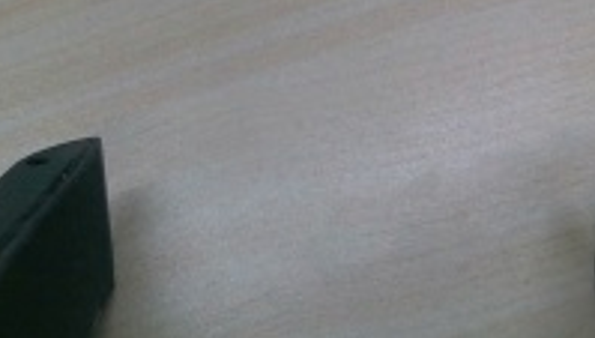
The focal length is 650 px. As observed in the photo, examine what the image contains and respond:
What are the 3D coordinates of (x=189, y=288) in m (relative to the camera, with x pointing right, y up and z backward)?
(-0.017, -0.019, -0.104)

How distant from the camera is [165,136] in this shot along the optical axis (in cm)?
11.2

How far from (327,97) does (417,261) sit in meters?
0.03

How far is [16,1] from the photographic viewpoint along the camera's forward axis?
12.0 cm

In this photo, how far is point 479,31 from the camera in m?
0.12

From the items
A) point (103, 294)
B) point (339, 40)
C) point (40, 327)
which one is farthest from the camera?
point (339, 40)

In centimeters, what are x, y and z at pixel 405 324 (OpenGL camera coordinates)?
(1.7, -2.4, -10.2)

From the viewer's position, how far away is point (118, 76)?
0.378ft

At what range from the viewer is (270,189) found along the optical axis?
0.11 meters

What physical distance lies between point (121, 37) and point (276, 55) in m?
0.03

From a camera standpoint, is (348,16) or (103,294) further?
(348,16)

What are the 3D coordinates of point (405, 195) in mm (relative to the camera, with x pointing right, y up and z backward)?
(18, -4, -109)

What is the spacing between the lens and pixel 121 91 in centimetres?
11.4

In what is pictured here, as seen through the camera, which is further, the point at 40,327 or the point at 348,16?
the point at 348,16

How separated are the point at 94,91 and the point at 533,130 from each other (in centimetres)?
7.7

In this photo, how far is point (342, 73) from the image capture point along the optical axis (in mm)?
116

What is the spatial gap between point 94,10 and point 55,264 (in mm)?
62

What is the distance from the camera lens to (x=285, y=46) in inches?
4.62

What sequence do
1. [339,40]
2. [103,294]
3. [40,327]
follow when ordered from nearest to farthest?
1. [40,327]
2. [103,294]
3. [339,40]

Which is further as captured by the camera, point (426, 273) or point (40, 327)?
point (426, 273)

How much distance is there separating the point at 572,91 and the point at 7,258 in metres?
0.10

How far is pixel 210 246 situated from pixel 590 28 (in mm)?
80

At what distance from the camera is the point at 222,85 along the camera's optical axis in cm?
11.5
